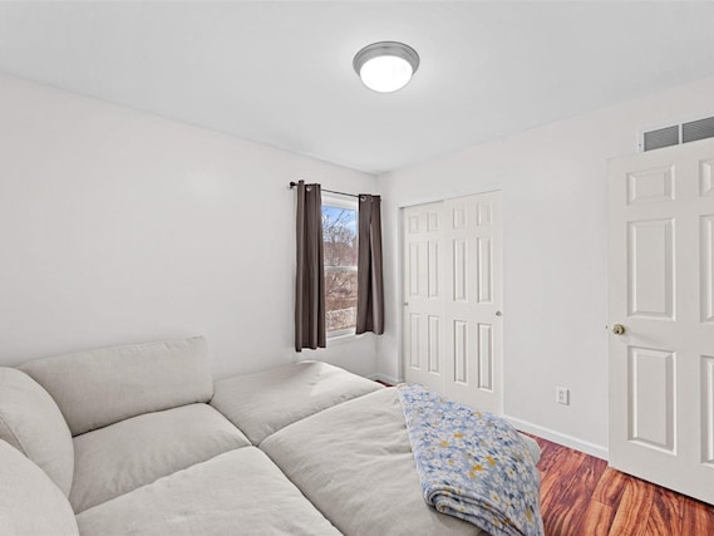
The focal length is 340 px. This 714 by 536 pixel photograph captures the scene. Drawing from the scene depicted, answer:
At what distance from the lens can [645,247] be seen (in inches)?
77.9

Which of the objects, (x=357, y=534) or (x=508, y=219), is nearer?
(x=357, y=534)

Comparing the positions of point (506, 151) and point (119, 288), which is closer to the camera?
point (119, 288)

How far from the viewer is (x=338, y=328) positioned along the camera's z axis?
11.7 ft

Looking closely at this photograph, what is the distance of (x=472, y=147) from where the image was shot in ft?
9.71

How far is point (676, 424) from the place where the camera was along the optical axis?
1.87 metres

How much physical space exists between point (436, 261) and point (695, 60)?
2.21m

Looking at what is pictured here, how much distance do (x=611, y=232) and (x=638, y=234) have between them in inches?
5.3

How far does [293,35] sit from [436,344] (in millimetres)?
2834

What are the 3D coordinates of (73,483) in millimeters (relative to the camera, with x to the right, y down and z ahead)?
(-1105, 844, 1374)

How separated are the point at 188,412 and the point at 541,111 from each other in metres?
2.95

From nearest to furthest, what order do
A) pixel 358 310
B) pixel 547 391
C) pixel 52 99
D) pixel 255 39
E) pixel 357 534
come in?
pixel 357 534, pixel 255 39, pixel 52 99, pixel 547 391, pixel 358 310

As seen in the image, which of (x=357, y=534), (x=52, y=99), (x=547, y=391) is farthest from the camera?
(x=547, y=391)

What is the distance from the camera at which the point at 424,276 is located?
11.5 feet

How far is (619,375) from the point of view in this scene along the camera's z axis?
2.08 metres

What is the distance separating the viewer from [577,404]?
2.37 meters

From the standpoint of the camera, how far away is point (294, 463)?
1471 millimetres

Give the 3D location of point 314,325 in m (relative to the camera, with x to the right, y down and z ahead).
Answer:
(-0.37, 0.52, 3.05)

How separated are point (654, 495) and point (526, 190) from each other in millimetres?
2090

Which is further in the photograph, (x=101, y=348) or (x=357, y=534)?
(x=101, y=348)

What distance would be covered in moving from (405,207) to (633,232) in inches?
81.4

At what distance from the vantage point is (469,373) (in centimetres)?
309

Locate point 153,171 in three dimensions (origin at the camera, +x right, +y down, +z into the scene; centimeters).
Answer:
(-138, -66, 238)
